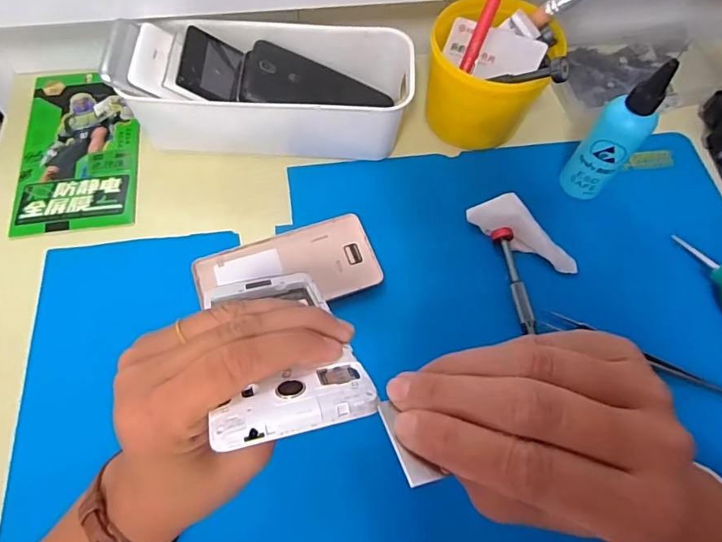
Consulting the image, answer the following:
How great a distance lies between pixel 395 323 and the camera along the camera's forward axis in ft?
1.293

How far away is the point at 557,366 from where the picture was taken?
0.181 metres

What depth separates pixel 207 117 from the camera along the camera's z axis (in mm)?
411

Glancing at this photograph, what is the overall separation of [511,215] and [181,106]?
294mm

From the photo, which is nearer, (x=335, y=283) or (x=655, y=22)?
(x=335, y=283)

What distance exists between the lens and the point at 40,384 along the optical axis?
359 mm

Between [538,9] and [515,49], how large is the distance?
34 millimetres

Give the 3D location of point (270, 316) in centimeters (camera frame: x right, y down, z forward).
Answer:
(-4.2, 2.1, 22.5)

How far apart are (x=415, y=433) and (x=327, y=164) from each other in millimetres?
329

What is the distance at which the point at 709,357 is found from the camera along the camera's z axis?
15.91 inches

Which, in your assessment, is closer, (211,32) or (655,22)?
(211,32)

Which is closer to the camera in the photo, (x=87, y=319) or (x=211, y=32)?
(x=87, y=319)

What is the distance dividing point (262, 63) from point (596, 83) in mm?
338

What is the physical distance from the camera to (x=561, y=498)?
167mm

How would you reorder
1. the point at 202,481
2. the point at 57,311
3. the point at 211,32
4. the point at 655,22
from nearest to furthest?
the point at 202,481
the point at 57,311
the point at 211,32
the point at 655,22

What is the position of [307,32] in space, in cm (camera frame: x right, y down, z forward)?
(-4.9, -21.3, 43.4)

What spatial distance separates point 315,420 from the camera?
7.64 inches

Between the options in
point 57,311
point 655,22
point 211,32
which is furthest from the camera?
point 655,22

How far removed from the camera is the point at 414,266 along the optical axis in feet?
1.355

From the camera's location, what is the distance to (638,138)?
0.392m

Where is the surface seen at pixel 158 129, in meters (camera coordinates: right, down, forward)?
(-0.176, -0.123, 0.412)

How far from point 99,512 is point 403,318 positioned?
9.46 inches

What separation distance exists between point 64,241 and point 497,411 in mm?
388
